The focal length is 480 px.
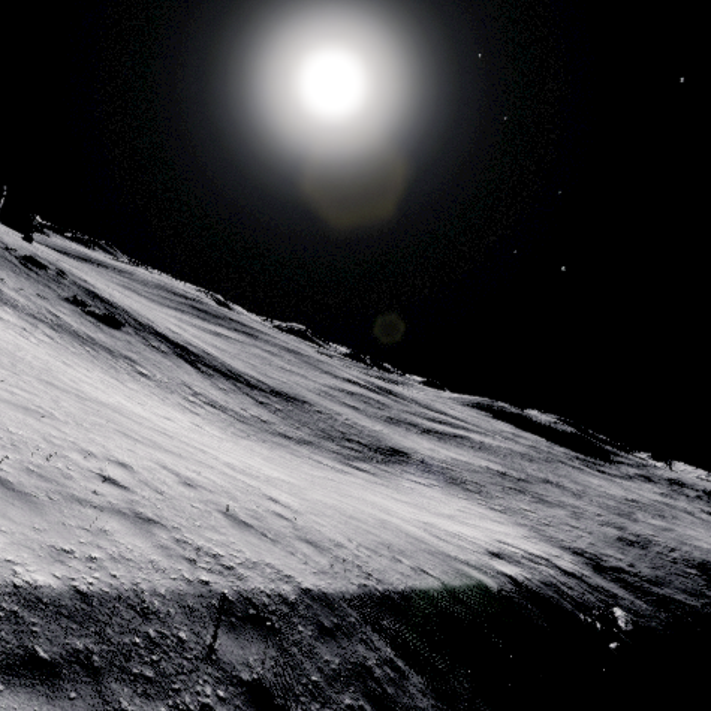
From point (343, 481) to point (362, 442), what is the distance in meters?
19.0

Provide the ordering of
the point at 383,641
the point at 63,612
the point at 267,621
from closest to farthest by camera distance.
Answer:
the point at 63,612 < the point at 267,621 < the point at 383,641

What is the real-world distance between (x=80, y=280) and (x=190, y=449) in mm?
42422

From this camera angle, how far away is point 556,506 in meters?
48.2

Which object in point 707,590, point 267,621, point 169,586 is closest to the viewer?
point 169,586

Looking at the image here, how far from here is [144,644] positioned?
15.2 ft

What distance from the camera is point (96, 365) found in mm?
27229

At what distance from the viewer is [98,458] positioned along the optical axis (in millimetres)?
8347

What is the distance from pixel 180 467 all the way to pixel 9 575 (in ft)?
20.8

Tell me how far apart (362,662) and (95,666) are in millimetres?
4257

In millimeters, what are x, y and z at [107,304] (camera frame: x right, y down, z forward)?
(-22545, -4299, 47294)

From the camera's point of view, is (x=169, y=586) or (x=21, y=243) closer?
(x=169, y=586)

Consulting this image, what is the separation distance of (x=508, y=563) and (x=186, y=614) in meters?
18.9

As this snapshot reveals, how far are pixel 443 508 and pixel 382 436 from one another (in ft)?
75.7

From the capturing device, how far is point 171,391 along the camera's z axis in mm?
32946

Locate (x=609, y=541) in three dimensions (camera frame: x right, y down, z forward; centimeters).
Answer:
(2346, 1722, 4063)

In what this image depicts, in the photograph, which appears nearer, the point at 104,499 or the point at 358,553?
the point at 104,499

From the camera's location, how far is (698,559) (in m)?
44.6

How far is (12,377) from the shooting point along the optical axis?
12.2 m

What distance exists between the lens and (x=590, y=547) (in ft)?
118

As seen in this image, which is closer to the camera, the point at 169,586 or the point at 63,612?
the point at 63,612

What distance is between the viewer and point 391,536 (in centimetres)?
1502

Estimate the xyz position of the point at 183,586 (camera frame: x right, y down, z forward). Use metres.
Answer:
(-2.00, 2.74, 5.65)
